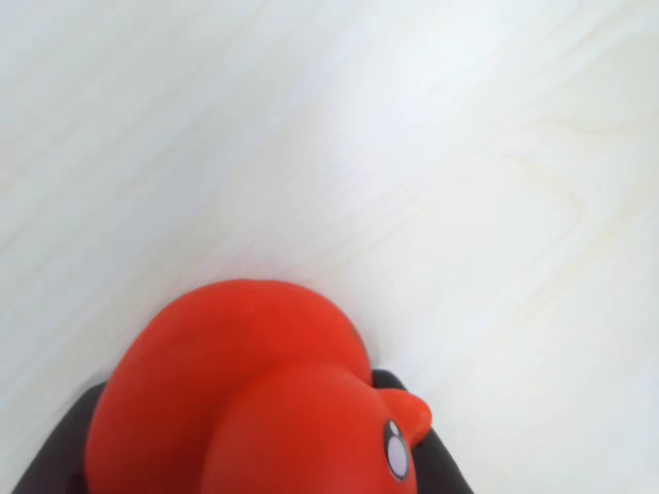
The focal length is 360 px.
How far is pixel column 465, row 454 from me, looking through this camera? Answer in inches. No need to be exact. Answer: Roughly 5 inches from the viewpoint.
